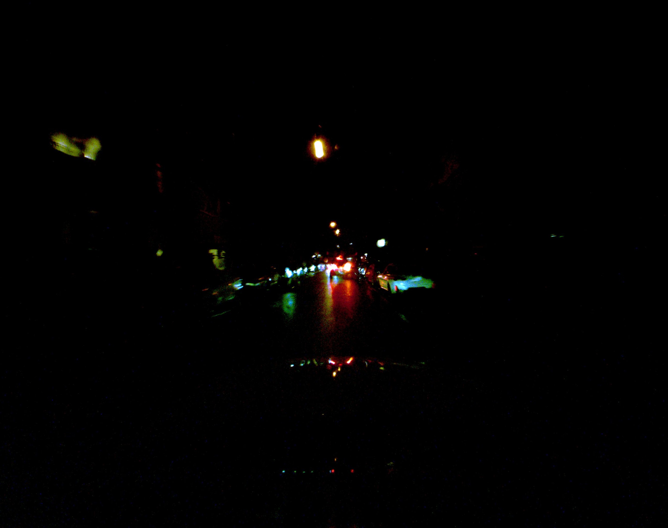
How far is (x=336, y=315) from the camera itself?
294 inches

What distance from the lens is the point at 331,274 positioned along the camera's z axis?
2311cm

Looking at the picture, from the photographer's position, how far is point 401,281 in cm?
1008

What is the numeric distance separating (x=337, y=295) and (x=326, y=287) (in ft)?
12.0

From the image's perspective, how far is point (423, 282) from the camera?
32.9 feet

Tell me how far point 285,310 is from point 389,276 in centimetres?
476

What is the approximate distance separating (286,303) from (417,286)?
5.27 metres

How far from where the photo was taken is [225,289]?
9509mm

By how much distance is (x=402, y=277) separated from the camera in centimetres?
1008

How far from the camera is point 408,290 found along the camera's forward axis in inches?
396

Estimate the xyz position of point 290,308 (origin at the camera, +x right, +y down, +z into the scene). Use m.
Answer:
(-1.74, 1.65, 8.96)

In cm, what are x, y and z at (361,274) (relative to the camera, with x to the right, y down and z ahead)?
(191, 101, 2067)

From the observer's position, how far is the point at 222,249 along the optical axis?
19308mm

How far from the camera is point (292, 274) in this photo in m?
15.7

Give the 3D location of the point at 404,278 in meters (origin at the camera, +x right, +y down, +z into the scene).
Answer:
(2.66, 0.62, 10.09)
